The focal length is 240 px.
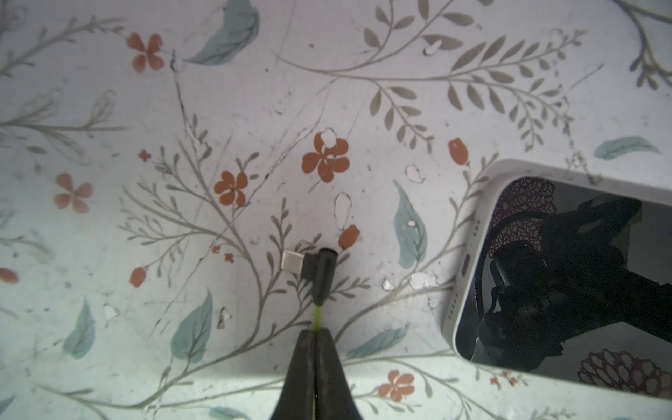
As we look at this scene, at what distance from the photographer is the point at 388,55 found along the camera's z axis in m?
0.081

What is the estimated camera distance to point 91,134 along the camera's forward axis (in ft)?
0.271

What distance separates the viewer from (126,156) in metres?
0.084

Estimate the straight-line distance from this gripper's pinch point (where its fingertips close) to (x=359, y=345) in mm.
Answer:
16

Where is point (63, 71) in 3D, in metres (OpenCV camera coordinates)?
(-0.087, -0.044, 0.079)

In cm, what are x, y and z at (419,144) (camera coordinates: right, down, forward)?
(3.7, -2.2, 8.6)

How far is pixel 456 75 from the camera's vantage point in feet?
0.273

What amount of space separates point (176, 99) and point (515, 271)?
0.138 meters

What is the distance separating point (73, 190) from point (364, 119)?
0.355 ft

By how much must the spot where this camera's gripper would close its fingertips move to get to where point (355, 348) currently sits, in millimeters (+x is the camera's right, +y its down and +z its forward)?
(14, 4, 1)

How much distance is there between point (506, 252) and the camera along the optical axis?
0.090 m

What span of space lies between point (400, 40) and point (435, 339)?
108 millimetres

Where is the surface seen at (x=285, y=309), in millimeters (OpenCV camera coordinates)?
(-14, 38, 94)

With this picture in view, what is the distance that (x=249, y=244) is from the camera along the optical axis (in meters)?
0.090

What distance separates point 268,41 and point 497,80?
82 mm

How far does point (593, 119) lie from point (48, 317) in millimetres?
221

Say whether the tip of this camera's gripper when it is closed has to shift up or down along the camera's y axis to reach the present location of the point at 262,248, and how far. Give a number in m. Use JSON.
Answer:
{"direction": "up", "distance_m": 0.036}

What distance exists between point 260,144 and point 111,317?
0.088 m

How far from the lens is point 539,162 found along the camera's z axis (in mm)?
88

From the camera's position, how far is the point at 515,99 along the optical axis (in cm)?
8.5

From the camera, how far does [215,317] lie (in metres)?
0.094

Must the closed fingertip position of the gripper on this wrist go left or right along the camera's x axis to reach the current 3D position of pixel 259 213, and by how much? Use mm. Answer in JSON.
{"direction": "left", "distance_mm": 23}
